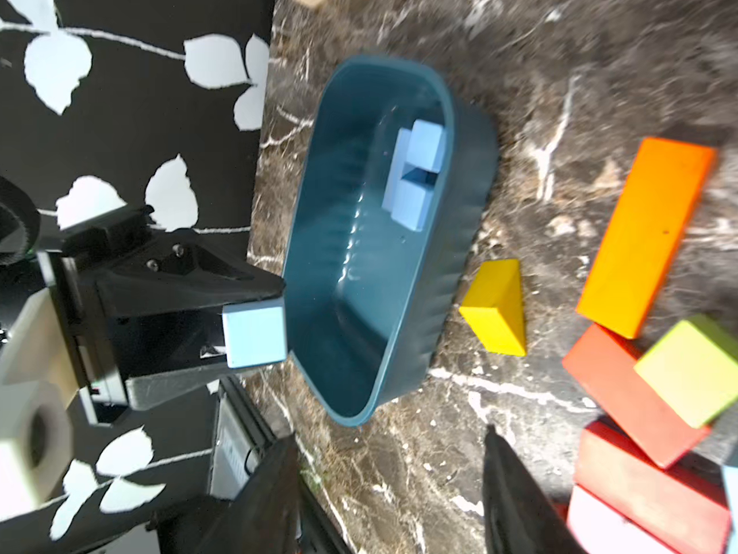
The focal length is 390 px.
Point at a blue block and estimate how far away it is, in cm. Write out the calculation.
Pixel: (256, 342)
Endpoints: (252, 302), (259, 365)
Span in pixels = sqrt((259 - 252)**2 + (365 - 302)**2) = 63 px
Real span ~ 3.3 cm
Depth = focal length * real span / span in pixels = 390 * 3.3 / 63 = 20.4 cm
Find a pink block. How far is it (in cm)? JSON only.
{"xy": [616, 543], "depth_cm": 18.9}
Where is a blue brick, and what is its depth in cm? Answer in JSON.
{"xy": [429, 133], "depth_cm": 27.4}
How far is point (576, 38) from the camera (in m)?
0.230
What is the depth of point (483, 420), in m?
0.267
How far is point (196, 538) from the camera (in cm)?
38.1
